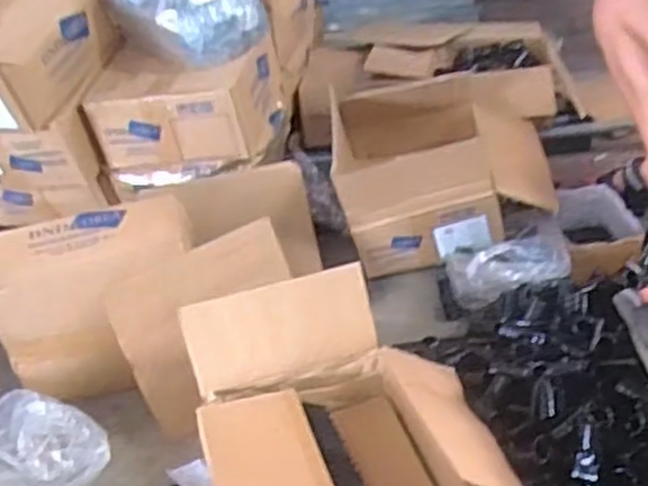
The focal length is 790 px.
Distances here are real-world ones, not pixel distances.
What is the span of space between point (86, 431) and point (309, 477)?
370mm

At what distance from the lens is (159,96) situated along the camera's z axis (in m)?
1.43

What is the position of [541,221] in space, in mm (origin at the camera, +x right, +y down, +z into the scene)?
(414, -42, 1487)

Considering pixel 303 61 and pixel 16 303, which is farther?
pixel 303 61

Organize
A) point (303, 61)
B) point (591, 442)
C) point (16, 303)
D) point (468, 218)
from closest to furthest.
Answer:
point (591, 442)
point (16, 303)
point (468, 218)
point (303, 61)

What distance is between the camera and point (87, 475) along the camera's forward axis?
1.15 meters

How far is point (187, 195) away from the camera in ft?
4.52

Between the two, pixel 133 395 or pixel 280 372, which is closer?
pixel 280 372

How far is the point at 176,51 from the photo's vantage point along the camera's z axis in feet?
4.94

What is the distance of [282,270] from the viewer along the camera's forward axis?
4.488ft

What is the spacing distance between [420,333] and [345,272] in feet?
1.03

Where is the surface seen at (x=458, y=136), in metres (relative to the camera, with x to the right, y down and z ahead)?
(0.285, -0.224, 1.678)

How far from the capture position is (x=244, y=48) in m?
1.49

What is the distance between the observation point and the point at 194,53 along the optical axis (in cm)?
147.8

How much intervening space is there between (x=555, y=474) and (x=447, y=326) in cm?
45.9

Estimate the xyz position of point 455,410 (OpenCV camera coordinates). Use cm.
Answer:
(18.3, 23.3, 108.4)

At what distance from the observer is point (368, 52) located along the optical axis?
2.01 meters

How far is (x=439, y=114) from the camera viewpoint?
65.85 inches

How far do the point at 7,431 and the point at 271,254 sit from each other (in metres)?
0.49

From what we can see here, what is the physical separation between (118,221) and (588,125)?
118.1cm

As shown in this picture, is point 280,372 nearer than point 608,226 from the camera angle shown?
Yes

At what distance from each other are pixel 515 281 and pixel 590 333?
226mm

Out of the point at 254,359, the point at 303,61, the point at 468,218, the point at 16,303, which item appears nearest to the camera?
the point at 254,359
